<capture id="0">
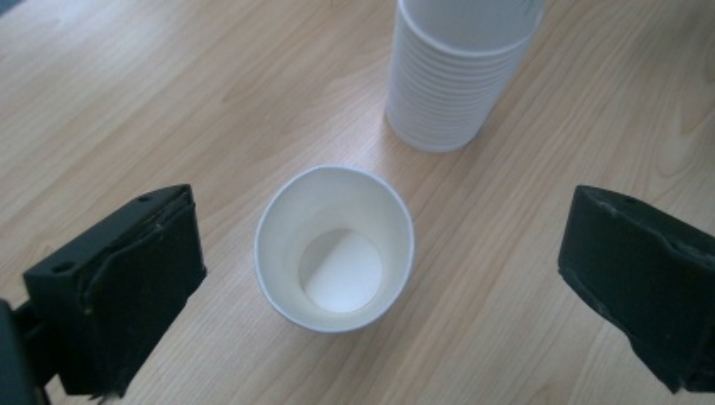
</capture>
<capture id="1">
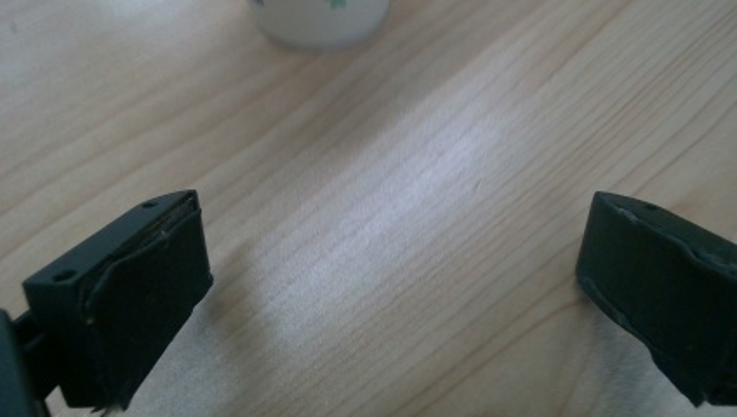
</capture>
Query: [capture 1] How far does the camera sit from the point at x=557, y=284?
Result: 95 mm
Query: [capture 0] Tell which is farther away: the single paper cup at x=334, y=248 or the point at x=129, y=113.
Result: the point at x=129, y=113
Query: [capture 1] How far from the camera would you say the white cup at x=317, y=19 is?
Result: 128 mm
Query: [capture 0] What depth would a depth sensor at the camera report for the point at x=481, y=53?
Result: 171 mm
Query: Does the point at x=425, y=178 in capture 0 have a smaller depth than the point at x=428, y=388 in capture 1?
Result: no
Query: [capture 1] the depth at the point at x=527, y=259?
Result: 98 mm
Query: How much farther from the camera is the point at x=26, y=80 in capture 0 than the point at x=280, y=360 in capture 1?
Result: 197 mm
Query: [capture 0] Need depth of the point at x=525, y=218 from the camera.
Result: 245 mm
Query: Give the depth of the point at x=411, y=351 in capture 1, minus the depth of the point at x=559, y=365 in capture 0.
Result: -124 mm
